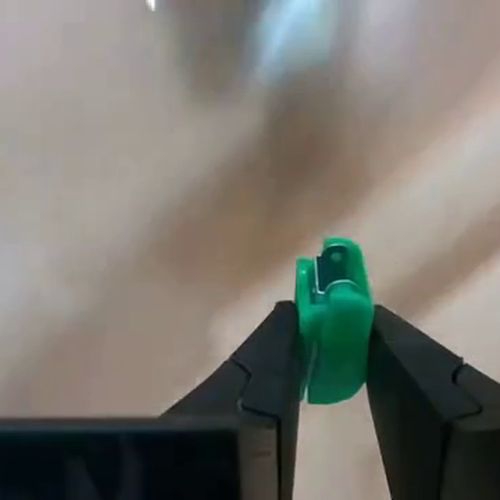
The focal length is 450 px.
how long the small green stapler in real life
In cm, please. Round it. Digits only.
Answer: 4
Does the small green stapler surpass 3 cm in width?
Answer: Nope.
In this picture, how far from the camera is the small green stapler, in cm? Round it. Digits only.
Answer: 9
